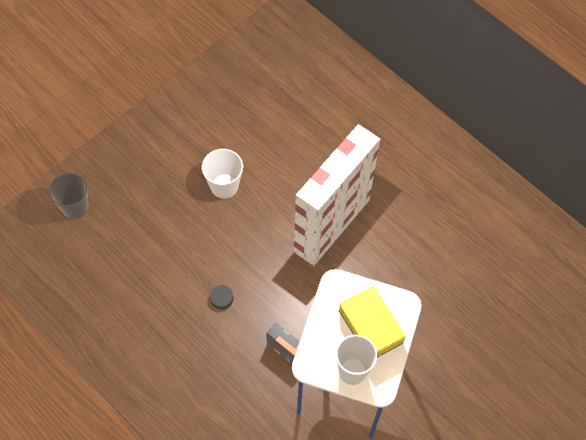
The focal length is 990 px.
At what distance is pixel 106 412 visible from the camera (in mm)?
2906

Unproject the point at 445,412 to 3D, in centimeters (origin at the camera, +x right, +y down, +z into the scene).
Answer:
(30.3, 38.3, 196.0)

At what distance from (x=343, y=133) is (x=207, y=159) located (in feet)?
1.091

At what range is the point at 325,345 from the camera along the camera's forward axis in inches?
67.81

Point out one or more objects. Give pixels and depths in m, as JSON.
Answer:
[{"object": "sponge", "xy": [372, 320], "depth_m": 1.706}, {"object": "cap", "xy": [222, 297], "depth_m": 2.043}]

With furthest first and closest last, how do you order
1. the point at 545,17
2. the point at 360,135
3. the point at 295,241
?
the point at 545,17, the point at 295,241, the point at 360,135

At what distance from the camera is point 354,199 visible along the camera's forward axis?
2048 millimetres

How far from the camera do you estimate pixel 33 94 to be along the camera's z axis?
3391mm

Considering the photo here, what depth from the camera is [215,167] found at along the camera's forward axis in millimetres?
2157

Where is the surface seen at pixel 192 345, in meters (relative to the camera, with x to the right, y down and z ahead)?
(-0.205, 0.256, 2.016)

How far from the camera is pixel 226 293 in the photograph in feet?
6.714

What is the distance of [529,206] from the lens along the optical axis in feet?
7.106

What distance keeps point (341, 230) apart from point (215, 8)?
169.0 cm

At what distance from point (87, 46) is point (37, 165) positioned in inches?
19.57

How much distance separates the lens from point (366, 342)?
163.8cm

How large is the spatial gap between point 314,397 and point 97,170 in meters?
0.701

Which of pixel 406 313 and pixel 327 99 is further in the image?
pixel 327 99

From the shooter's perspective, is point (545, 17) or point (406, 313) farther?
point (545, 17)
